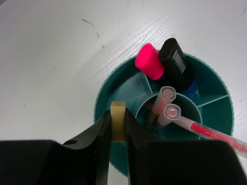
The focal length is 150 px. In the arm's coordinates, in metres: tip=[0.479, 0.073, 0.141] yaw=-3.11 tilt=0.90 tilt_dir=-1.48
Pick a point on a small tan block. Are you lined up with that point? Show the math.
Small tan block: pixel (118, 109)
Where the gripper would land if it went straight down: (118, 113)
Error right in the picture ≈ 0.002 m
Error up in the picture ≈ 0.005 m
Picture right, in the arm's axes = (cos(yaw), sin(yaw)) = (cos(-3.11), sin(-3.11)) = (-1.000, -0.032)
Picture up, in the arm's axes = (-sin(yaw), cos(yaw)) = (0.032, -1.000)
Move = error right · picture right + error up · picture up = 0.002 · (-1.000, -0.032) + 0.005 · (0.032, -1.000) = (-0.002, -0.005) m
Target = tip + move = (0.479, 0.073) + (-0.002, -0.005) = (0.477, 0.068) m
Length of the move = √((-0.002)² + (-0.005)²) = 0.005 m
Lined up (within 0.02 m)? 0.005 < 0.02, so yes
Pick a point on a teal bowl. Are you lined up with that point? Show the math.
Teal bowl: pixel (113, 87)
Where the gripper would land if it went straight down: (118, 113)
Error right in the picture ≈ -0.014 m
Error up in the picture ≈ 0.028 m
Picture right, in the arm's axes = (cos(yaw), sin(yaw)) = (cos(-3.11), sin(-3.11)) = (-1.000, -0.032)
Picture up, in the arm's axes = (-sin(yaw), cos(yaw)) = (0.032, -1.000)
Move = error right · picture right + error up · picture up = -0.014 · (-1.000, -0.032) + 0.028 · (0.032, -1.000) = (0.015, -0.028) m
Target = tip + move = (0.479, 0.073) + (0.015, -0.028) = (0.494, 0.045) m
Length of the move = √(0.015² + (-0.028)²) = 0.032 m
Lined up (within 0.02 m)? 0.032 ≥ 0.02, so no
